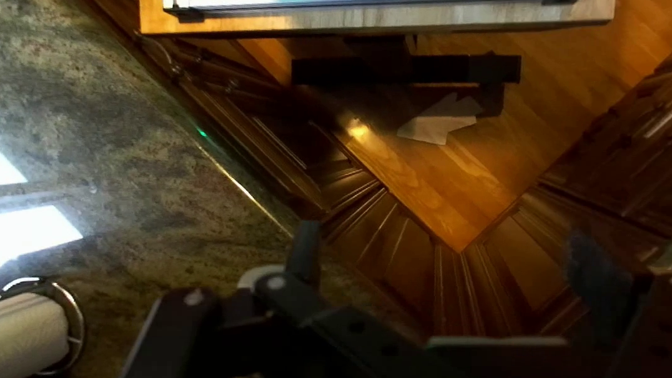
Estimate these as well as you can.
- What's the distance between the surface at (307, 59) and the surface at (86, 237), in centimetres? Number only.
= 92.0
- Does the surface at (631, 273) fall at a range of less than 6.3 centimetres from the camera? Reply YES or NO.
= NO.
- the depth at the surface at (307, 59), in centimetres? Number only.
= 134.6
